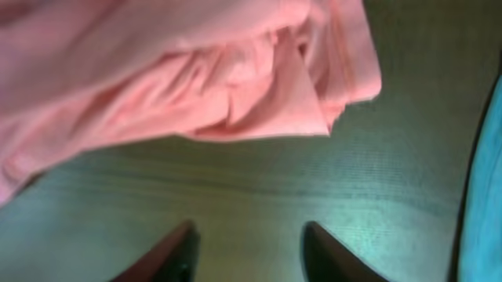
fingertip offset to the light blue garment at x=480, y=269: right 19 cm, down 11 cm and forward 8 cm
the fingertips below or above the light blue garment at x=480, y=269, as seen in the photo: above
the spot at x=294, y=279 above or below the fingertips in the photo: below
